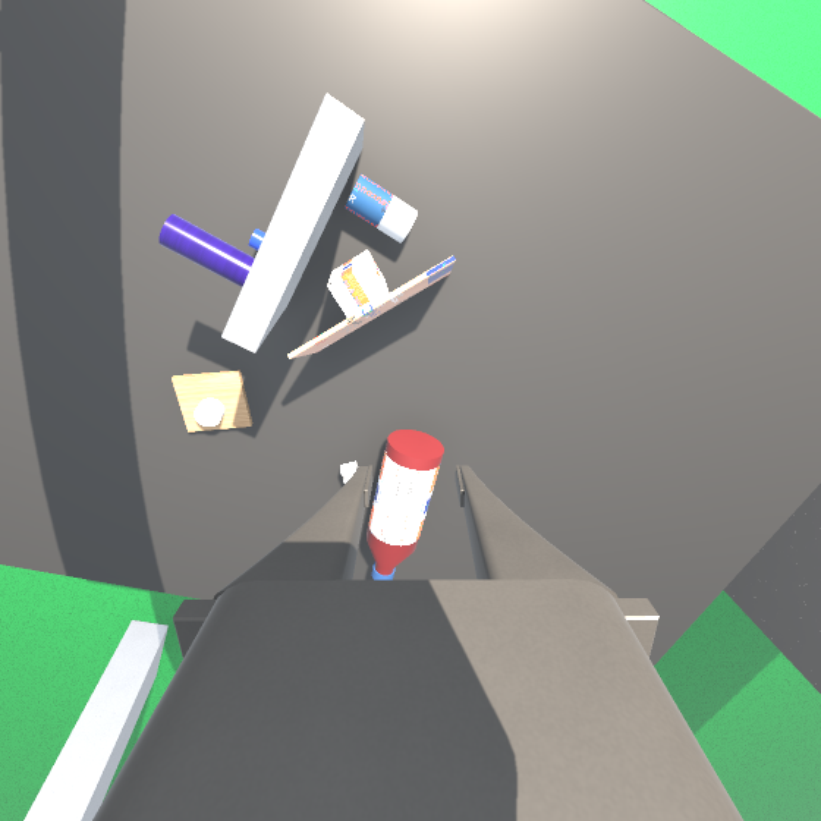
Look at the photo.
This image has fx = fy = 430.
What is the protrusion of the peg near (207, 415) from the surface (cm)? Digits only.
1.6

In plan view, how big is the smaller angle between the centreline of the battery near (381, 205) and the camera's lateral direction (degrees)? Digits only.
31

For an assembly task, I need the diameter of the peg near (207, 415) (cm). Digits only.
2.8

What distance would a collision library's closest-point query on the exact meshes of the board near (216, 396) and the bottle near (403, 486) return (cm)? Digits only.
15.7

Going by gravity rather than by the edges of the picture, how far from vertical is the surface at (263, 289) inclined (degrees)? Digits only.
90

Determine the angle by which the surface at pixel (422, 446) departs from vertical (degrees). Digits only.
0

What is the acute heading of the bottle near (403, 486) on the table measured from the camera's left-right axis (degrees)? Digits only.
78

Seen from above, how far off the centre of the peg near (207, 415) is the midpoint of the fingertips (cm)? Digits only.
22.4

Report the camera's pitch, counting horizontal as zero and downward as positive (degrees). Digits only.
63

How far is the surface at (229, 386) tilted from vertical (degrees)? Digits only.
90

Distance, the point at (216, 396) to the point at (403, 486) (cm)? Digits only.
23.1

